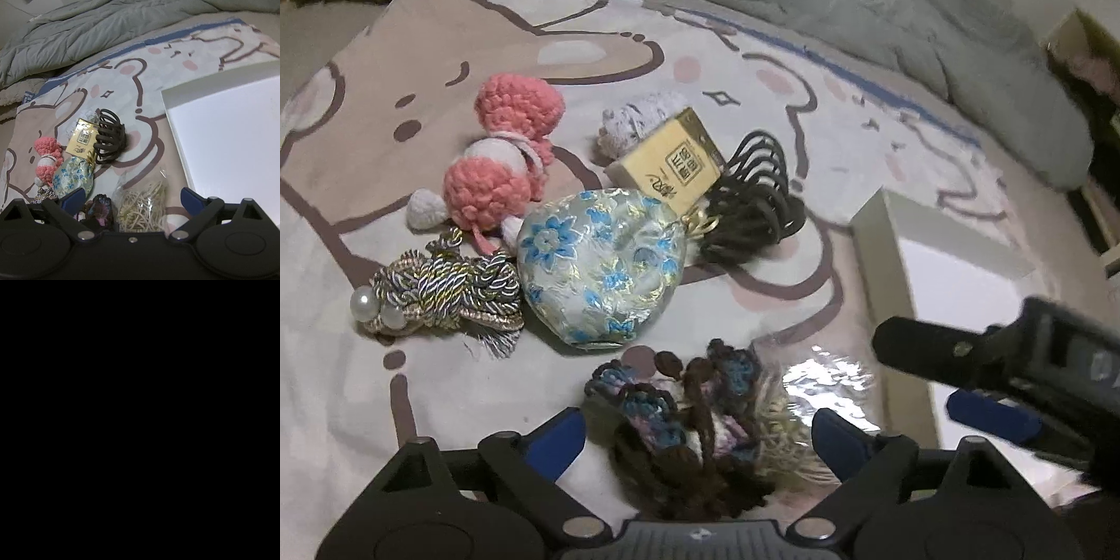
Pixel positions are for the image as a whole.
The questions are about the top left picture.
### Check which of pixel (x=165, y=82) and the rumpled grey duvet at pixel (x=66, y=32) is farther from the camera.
the rumpled grey duvet at pixel (x=66, y=32)

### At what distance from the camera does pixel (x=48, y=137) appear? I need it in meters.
approximately 0.318 meters

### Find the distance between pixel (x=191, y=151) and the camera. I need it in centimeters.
approximately 24.6 centimeters

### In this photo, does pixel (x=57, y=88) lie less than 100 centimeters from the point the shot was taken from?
yes

